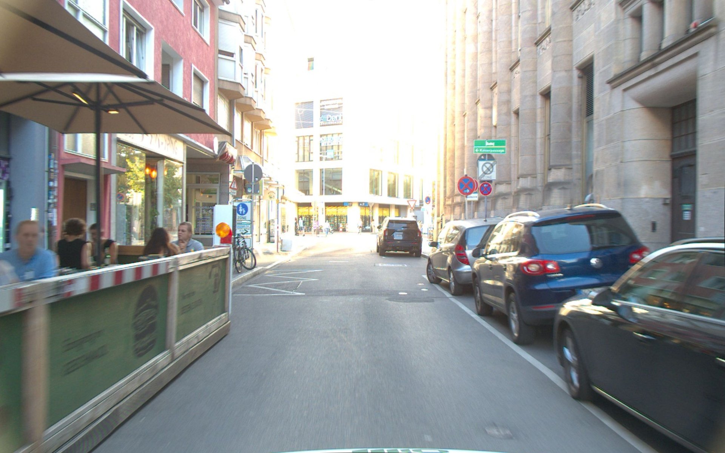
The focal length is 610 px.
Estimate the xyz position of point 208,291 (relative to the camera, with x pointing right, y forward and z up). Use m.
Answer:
(-1.96, 7.44, -0.80)

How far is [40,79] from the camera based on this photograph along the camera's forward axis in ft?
18.0

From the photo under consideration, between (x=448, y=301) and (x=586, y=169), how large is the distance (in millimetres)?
7075

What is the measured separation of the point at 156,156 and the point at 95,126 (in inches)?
398

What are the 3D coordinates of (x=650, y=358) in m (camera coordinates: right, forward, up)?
(1.90, 4.11, -0.87)

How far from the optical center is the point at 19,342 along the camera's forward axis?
332cm

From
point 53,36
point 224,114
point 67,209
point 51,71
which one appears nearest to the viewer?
point 53,36

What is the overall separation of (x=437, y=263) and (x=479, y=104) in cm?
1370

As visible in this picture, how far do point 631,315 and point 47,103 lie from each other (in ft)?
22.8

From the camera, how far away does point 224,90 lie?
25827mm

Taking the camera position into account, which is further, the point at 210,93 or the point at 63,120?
the point at 210,93

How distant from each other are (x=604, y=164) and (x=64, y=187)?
36.7 feet

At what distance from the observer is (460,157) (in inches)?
1336

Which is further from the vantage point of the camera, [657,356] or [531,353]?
[531,353]

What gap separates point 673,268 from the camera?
4204 millimetres

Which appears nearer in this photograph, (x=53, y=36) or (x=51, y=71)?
(x=53, y=36)

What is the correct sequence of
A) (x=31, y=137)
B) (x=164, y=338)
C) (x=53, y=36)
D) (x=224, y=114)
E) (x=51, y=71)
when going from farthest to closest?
(x=224, y=114), (x=31, y=137), (x=164, y=338), (x=51, y=71), (x=53, y=36)

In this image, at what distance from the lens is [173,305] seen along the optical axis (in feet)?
19.6

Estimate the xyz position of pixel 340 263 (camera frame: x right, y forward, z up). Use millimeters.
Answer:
(-1063, 22850, -1439)

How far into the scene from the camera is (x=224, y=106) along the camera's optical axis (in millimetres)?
26986

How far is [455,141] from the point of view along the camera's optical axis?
34117 mm

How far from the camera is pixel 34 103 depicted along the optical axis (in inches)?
292

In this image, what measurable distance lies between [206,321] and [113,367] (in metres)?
2.85
